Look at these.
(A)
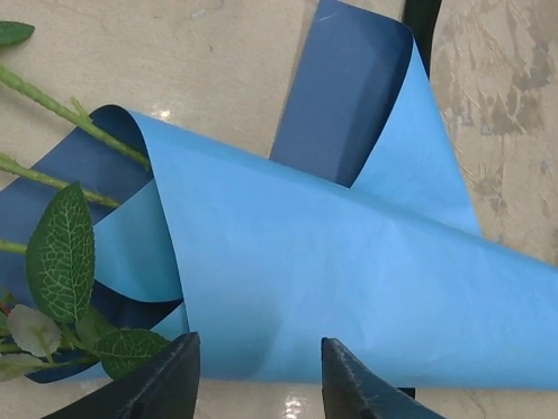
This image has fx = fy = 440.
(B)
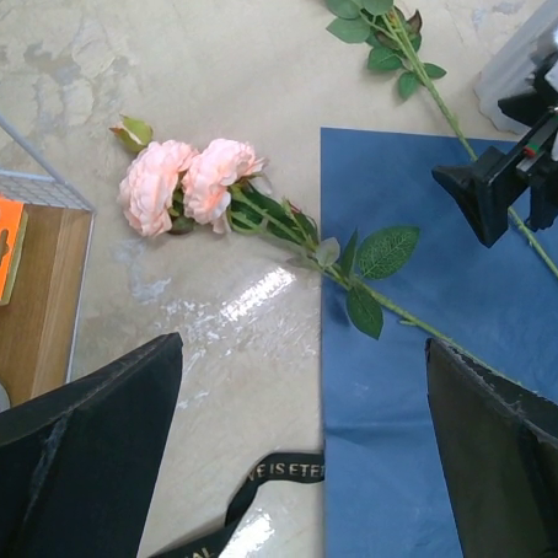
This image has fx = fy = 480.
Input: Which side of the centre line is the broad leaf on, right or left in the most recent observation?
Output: Right
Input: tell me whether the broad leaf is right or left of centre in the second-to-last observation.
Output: Left
